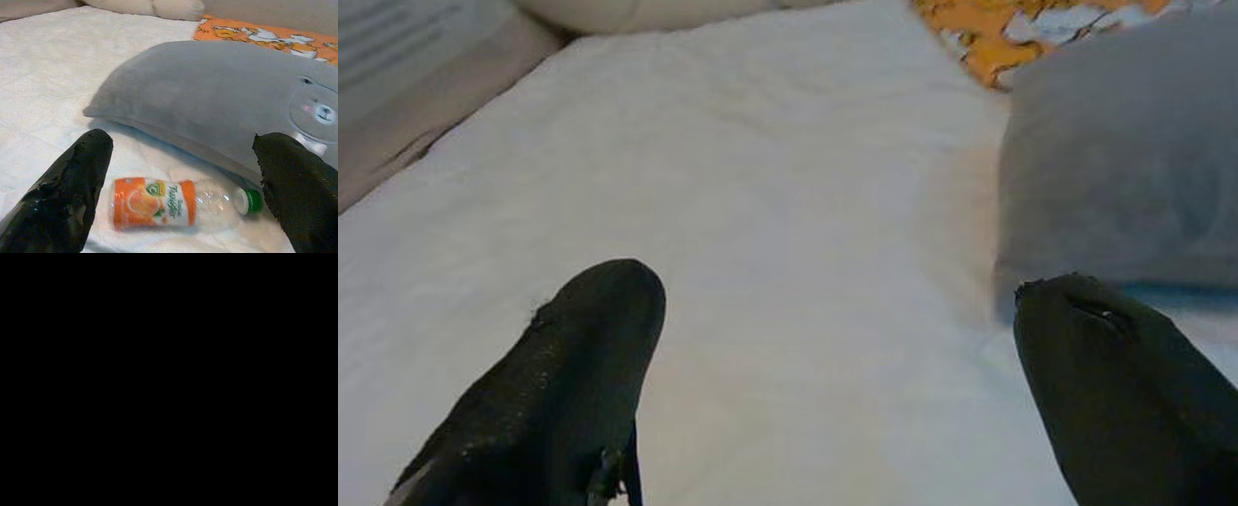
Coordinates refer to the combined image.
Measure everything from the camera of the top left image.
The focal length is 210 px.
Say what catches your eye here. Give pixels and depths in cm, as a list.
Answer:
- orange juice bottle (183, 202): 24.9 cm

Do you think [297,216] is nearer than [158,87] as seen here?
Yes

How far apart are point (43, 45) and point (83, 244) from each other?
788mm

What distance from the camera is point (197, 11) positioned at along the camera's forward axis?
1.136 metres

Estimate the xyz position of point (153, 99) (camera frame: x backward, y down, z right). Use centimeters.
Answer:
(-31.3, -3.8, -2.2)

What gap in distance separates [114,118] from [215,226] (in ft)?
0.755

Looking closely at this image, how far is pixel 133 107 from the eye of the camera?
333 millimetres

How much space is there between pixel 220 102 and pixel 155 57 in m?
0.144

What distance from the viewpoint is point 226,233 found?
261 millimetres

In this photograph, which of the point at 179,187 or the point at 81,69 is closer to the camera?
the point at 179,187

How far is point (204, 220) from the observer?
0.883ft

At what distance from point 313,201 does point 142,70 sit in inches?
11.94

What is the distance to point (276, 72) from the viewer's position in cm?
27.7

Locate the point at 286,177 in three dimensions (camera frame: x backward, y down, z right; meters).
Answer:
(-0.078, 0.019, 0.043)

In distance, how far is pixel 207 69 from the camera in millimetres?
300

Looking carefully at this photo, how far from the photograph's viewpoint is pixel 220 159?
28.3 centimetres

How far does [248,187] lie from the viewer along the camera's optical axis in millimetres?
282
